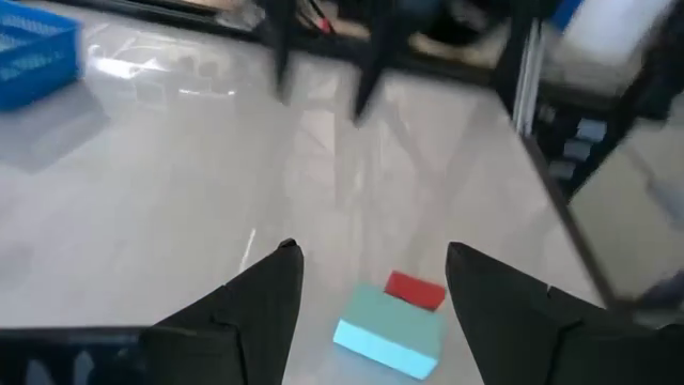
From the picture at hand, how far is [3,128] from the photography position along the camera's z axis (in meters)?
0.308

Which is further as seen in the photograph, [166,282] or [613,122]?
[613,122]

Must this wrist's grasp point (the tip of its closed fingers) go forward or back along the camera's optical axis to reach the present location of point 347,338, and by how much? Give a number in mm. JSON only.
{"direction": "forward", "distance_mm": 107}

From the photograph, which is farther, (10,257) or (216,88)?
(216,88)

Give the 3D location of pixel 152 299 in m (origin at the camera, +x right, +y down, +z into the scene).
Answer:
(-0.125, 0.068, 0.223)

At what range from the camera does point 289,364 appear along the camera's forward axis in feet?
0.690

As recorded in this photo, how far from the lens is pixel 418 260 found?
28.5 centimetres

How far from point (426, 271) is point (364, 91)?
165 millimetres

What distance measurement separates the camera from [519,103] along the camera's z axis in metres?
0.479

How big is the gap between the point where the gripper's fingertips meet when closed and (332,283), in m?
0.154

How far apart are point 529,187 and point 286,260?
372mm

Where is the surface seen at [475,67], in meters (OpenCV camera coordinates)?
(0.212, -0.208, 0.561)

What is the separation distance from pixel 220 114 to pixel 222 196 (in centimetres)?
12.6

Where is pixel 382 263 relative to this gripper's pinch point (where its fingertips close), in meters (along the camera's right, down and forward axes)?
(0.019, 0.035, 0.167)

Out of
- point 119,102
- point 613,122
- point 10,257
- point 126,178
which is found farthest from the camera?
point 613,122

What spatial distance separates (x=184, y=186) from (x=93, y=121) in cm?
13.2

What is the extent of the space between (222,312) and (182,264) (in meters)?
0.207

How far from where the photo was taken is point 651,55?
0.513 meters

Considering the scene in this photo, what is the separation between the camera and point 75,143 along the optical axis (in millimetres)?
310

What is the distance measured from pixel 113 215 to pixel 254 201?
106mm

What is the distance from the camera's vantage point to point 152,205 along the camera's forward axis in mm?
276

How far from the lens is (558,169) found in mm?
614

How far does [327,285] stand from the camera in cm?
25.4

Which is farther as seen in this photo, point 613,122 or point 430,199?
point 613,122

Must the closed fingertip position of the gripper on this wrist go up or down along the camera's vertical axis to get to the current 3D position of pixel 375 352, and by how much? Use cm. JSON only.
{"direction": "down", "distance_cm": 7.8}

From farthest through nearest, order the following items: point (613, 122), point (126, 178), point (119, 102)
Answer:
point (613, 122)
point (119, 102)
point (126, 178)

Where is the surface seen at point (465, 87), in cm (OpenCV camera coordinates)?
(19.1, -17.2, 54.7)
